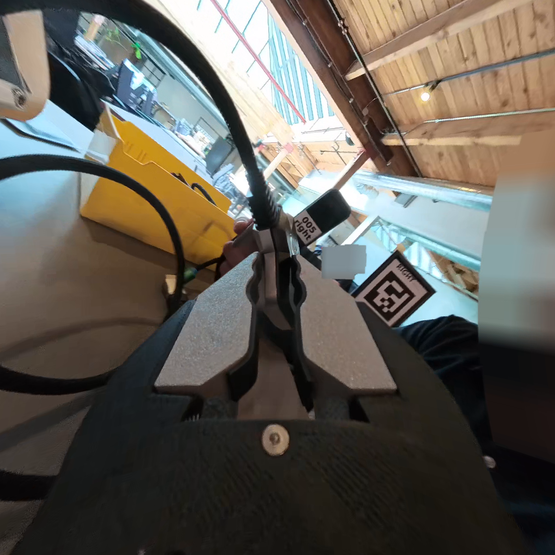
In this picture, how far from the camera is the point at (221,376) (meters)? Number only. 0.067
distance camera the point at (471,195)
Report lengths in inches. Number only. 115.8
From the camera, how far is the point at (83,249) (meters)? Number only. 0.231
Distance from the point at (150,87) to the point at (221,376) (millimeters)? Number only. 5671
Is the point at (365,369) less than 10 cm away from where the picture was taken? yes
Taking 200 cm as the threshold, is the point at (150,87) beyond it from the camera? yes
